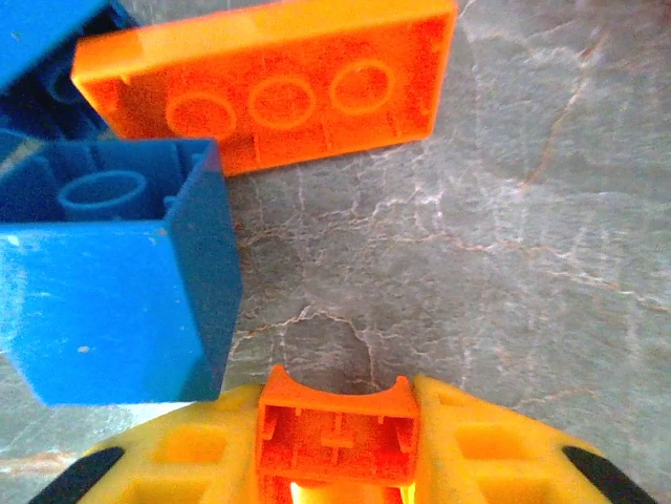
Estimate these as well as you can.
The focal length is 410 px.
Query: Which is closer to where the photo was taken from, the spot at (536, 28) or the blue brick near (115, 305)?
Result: the blue brick near (115, 305)
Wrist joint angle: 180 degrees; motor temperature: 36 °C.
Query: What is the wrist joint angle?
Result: The wrist joint angle is 180 degrees.
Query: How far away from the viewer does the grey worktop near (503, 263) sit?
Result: about 10.2 cm
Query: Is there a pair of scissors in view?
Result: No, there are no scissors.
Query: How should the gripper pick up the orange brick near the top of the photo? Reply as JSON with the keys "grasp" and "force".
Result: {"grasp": "close the fingers across its two long sides, near the middle", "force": "gentle but firm"}
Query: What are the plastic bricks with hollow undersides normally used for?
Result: Building toy models.
